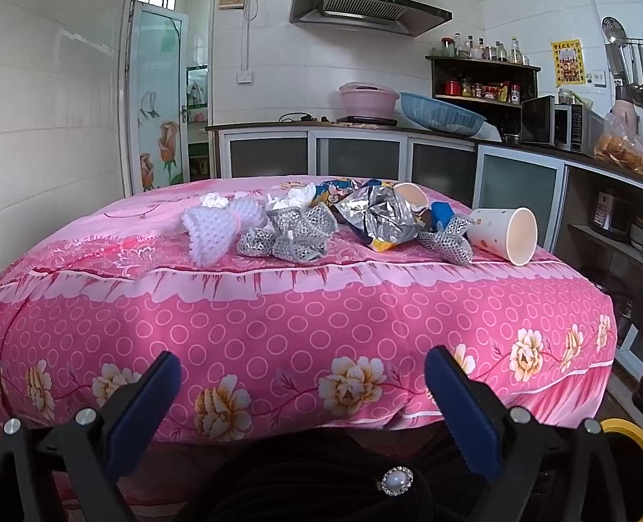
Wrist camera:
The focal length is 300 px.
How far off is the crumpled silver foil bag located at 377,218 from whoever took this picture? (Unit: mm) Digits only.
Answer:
339
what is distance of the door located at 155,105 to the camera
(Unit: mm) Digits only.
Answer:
1821
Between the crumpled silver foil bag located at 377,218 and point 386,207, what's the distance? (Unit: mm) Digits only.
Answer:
17
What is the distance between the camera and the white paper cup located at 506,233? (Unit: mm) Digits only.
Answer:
303
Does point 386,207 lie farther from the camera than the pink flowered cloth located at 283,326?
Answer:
Yes
